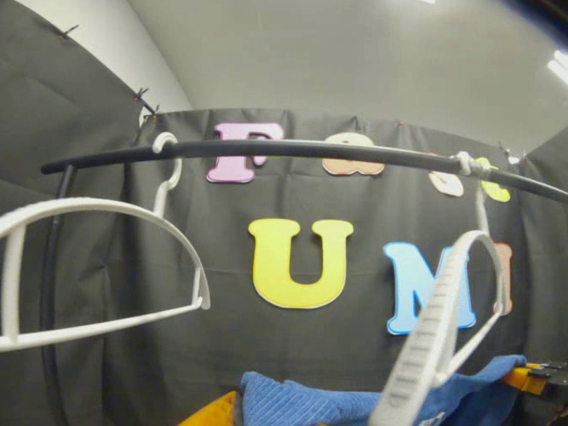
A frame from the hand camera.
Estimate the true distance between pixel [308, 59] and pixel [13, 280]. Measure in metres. Best guess: 2.475 metres.
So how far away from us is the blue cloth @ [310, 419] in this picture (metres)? Its depth is about 0.082 metres.
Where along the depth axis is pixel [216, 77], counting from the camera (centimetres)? 227.3 centimetres from the camera.
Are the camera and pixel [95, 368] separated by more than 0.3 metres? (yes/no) yes
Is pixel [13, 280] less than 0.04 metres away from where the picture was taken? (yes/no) no
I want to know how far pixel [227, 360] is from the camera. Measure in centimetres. I'd say 64.2 centimetres.
